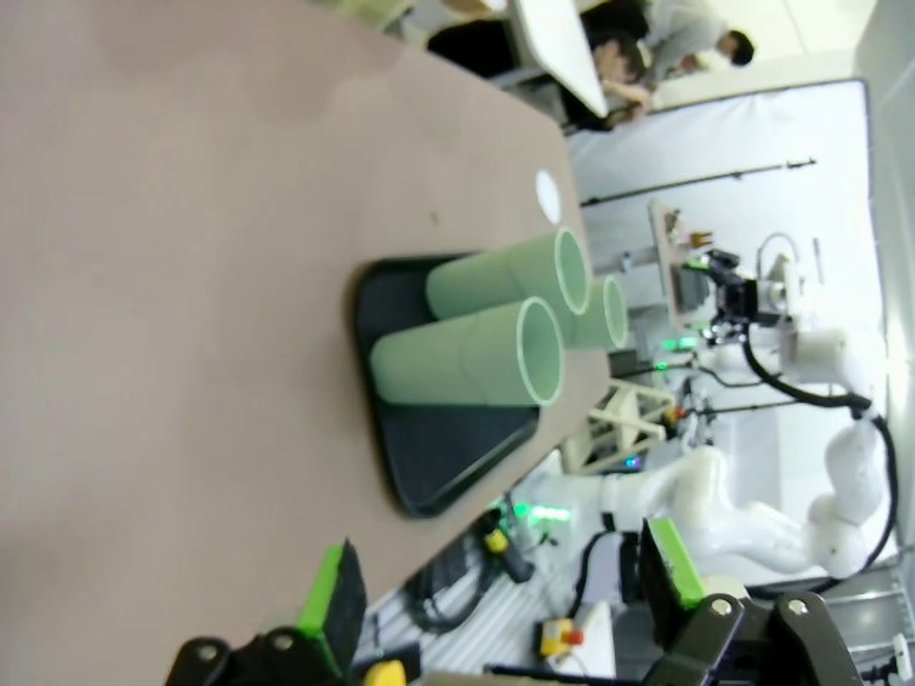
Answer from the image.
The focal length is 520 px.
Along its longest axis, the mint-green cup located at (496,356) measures 6.7 inches.
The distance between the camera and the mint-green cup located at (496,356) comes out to 15.4 inches.
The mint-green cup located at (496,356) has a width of 2.9 inches.
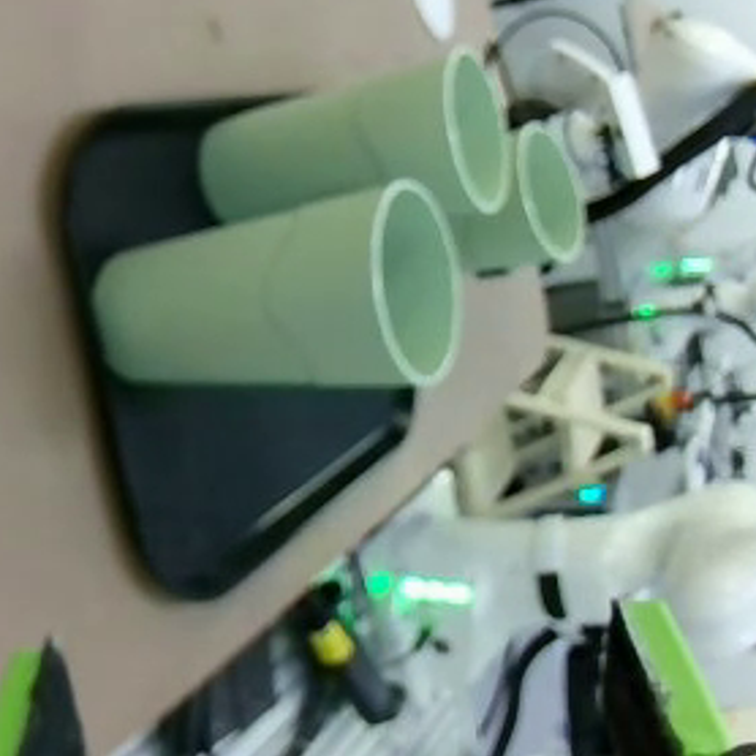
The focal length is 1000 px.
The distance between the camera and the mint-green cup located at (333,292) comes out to 15.4 inches.
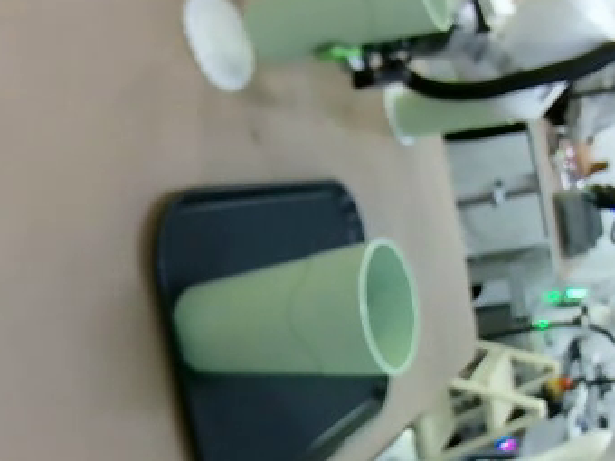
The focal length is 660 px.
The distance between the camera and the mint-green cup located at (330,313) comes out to 15.4 inches.
